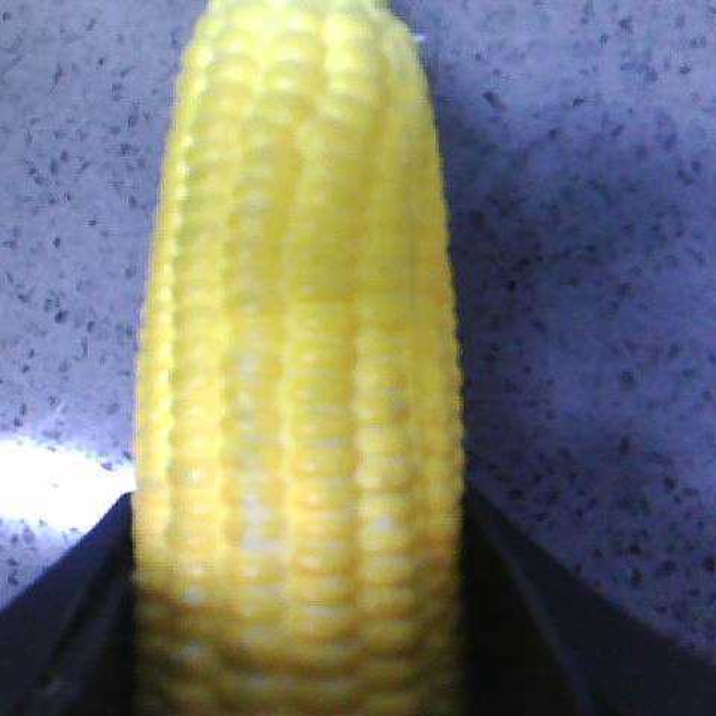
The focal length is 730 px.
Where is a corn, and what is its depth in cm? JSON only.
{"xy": [297, 495], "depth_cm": 7.7}
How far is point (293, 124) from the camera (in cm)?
8.5
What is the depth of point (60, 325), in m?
0.137
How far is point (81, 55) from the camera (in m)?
0.139
